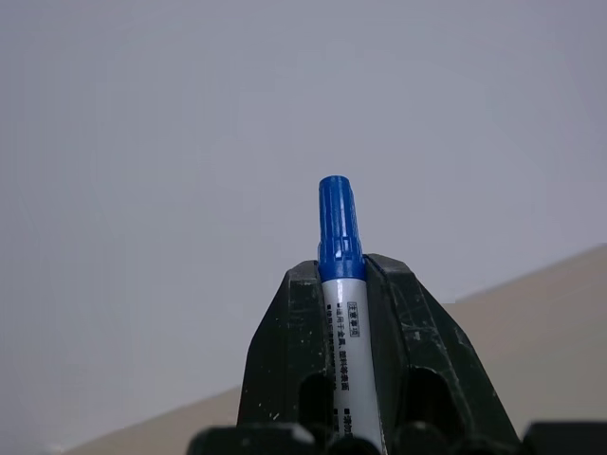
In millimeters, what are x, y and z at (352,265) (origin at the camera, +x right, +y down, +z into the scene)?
(13, 9, 96)

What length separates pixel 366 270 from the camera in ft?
0.310

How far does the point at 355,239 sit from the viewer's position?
0.104 metres

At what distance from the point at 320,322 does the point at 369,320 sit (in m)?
0.024

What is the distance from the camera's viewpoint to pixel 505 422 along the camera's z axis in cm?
6.1

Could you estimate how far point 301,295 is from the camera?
7.4cm

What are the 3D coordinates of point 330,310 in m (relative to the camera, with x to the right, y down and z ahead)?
(0.006, 0.019, 0.089)

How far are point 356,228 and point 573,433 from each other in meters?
0.067

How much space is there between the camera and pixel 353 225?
0.108 m

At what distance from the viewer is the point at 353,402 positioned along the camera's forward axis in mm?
79

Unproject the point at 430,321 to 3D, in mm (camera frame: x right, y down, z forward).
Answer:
(23, 17, 68)

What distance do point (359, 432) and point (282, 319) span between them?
3.0cm

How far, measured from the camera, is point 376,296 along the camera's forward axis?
0.267 feet

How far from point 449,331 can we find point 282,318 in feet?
0.099

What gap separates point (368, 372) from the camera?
0.270 feet

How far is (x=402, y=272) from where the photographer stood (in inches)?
3.19
